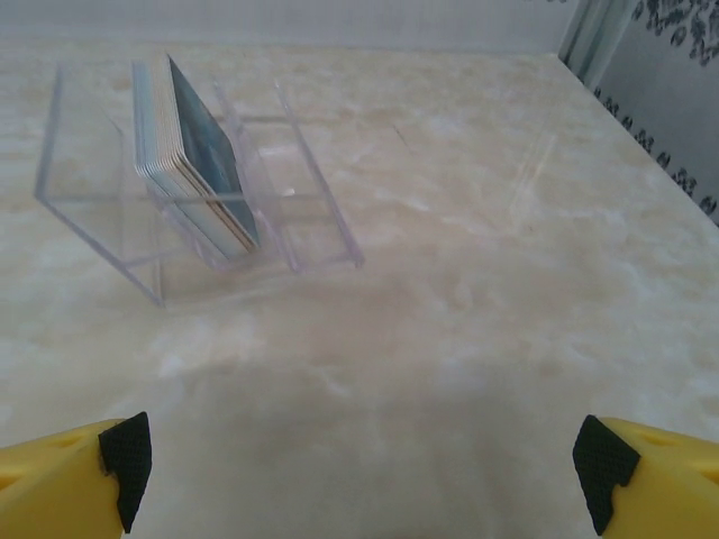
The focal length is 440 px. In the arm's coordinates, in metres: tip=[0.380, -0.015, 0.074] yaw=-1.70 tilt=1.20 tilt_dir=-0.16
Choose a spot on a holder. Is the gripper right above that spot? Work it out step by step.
Holder: at (91, 185)
Spot straight below the gripper: (348, 524)
Offset right in the picture ≈ -0.143 m
Offset up in the picture ≈ 0.163 m
Picture right, in the arm's axes = (cos(yaw), sin(yaw)) = (cos(-1.70), sin(-1.70)) = (-0.129, -0.992)
Picture up, in the arm's axes = (-sin(yaw), cos(yaw)) = (0.992, -0.129)
Move = offset right · picture right + offset up · picture up = -0.143 · (-0.129, -0.992) + 0.163 · (0.992, -0.129) = (0.180, 0.121) m
New position = tip + move = (0.380, -0.015) + (0.180, 0.121) = (0.560, 0.106) m
Distance to move = √(0.180² + 0.121²) = 0.217 m
Lined up (within 0.02 m)? 0.217 ≥ 0.02, so no
